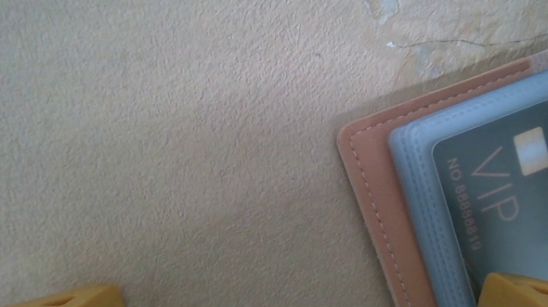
Prompt: Would cropping away the left half of the photo leave the part of the card holder near (364,149) in it?
Response: yes

Prompt: Which half of a mirrored copy of this photo contains the part of the card holder near (364,149), right or left?
Response: left

